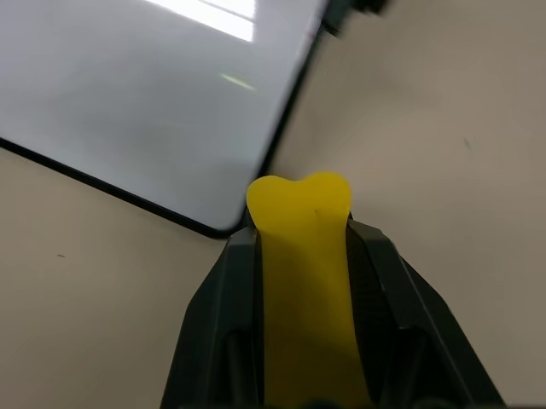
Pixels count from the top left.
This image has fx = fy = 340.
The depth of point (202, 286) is 7.0 centimetres.
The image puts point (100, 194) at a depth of 15.7 centimetres.
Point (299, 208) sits 9.4 centimetres from the camera.
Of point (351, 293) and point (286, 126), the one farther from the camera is point (286, 126).
